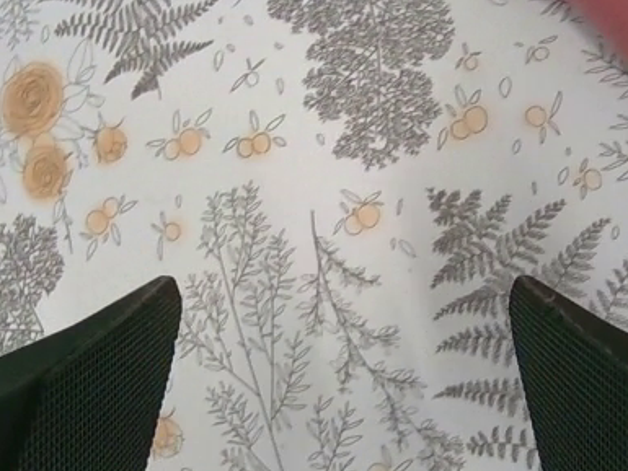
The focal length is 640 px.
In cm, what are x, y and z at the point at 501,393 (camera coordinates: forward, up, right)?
(24.6, -6.1, 7.3)

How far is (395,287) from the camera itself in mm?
264

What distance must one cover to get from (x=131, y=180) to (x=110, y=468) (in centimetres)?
21.8

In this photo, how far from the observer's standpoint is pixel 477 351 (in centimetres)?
25.1

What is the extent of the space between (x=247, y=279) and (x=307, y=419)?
0.065 m

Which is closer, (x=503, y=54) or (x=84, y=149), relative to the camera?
(x=503, y=54)

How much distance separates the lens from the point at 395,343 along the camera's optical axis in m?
0.262

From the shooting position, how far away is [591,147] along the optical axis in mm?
244

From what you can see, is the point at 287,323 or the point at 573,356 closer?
the point at 573,356

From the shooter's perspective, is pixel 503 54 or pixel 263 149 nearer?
pixel 503 54

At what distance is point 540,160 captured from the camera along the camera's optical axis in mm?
250

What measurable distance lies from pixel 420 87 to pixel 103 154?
0.518 ft

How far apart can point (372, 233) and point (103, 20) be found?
0.596 ft

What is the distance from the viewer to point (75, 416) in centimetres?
9.7

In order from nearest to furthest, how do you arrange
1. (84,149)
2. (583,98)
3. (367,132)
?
(583,98) → (367,132) → (84,149)

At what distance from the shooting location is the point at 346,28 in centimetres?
28.4

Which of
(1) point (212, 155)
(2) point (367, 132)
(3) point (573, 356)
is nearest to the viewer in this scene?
(3) point (573, 356)

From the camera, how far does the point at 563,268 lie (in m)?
0.243

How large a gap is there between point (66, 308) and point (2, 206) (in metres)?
0.068

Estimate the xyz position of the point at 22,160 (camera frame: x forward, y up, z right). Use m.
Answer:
(0.335, 0.039, -0.149)

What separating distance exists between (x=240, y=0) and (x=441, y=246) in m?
0.152

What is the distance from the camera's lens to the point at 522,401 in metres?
0.243

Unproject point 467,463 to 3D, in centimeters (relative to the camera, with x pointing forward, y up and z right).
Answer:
(24.7, -8.8, 5.9)
